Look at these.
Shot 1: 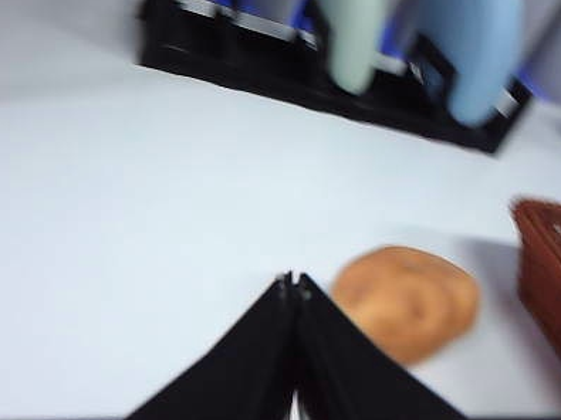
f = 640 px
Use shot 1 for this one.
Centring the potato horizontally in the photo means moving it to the left.
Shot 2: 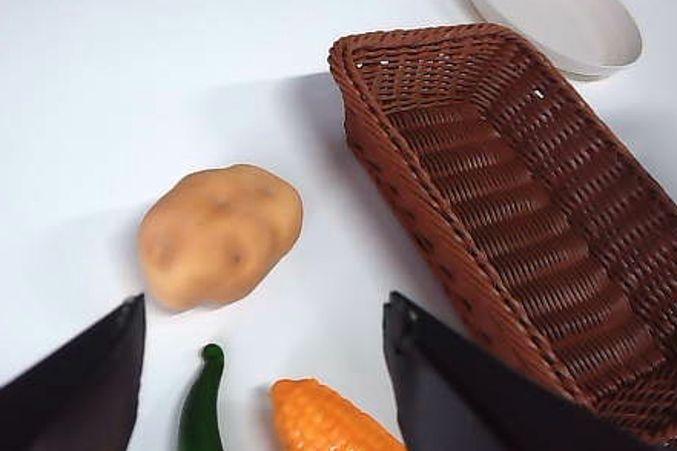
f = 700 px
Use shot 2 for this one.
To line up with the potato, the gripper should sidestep left.
